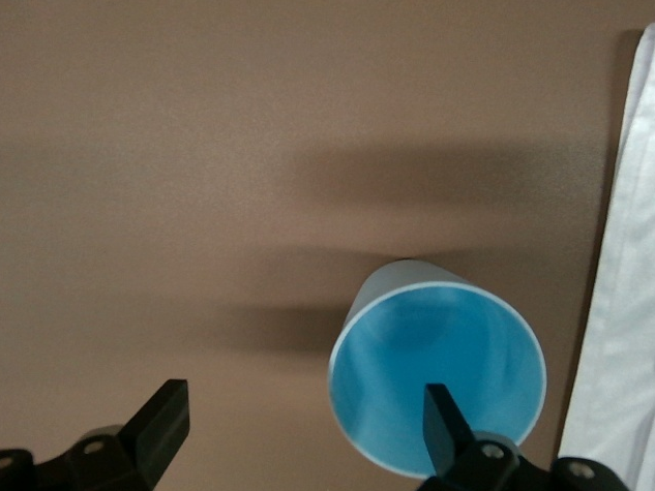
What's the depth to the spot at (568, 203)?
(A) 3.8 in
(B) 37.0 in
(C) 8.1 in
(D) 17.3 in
(C) 8.1 in
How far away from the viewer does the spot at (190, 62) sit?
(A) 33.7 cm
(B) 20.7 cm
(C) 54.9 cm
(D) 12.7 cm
(B) 20.7 cm
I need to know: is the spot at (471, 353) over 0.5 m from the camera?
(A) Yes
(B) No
(B) No
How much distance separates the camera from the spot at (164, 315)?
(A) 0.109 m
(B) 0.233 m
(B) 0.233 m
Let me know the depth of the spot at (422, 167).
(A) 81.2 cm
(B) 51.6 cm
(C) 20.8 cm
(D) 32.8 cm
(C) 20.8 cm
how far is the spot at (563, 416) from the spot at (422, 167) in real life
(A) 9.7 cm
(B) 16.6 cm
(B) 16.6 cm
